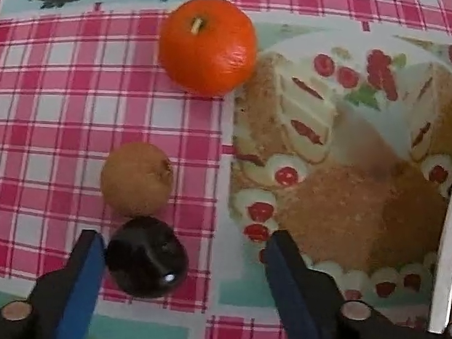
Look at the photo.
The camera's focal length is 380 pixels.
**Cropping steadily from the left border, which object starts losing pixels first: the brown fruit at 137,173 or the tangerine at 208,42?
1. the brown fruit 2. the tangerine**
1

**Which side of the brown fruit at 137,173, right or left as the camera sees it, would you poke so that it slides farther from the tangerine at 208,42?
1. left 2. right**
2

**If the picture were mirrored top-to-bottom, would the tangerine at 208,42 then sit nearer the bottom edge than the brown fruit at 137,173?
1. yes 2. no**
1

